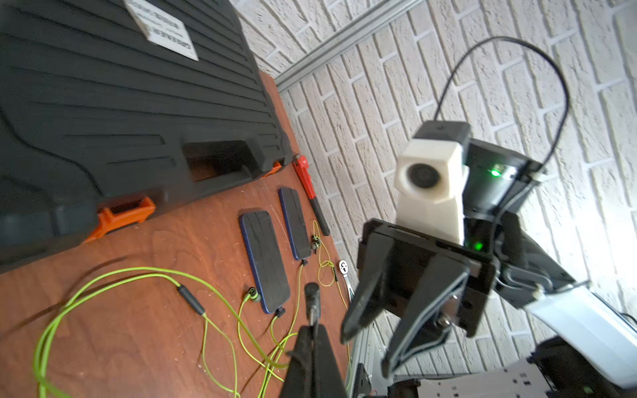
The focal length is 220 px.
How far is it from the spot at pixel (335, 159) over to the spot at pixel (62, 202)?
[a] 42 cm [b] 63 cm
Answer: b
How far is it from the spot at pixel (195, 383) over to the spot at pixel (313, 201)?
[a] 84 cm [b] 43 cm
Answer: b
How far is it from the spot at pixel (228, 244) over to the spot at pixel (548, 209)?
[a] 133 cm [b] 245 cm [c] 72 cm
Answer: c
